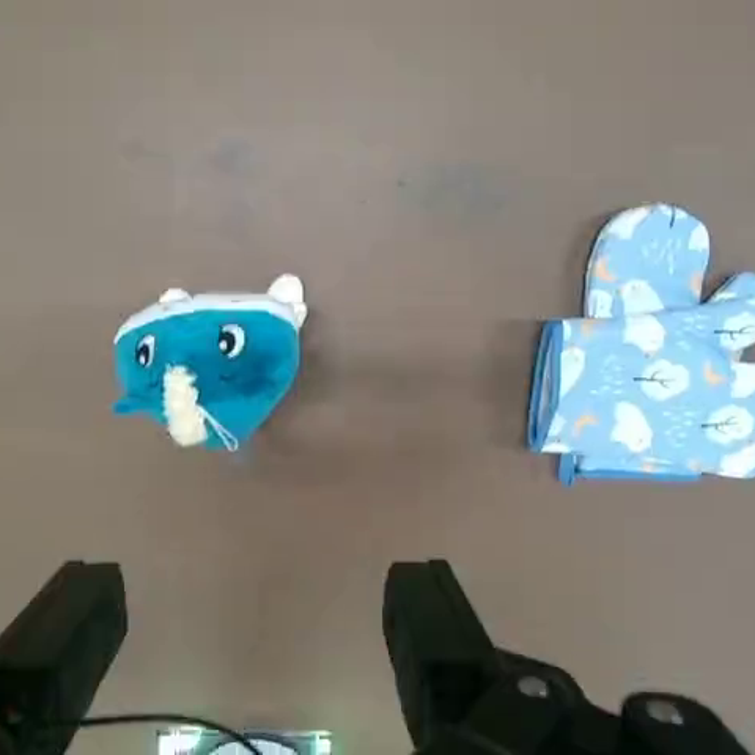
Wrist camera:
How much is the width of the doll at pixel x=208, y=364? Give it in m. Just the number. 0.134
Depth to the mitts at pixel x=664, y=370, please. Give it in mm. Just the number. 558
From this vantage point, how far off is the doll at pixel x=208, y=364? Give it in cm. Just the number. 40.9
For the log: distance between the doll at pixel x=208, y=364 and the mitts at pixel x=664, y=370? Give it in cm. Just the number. 42.5
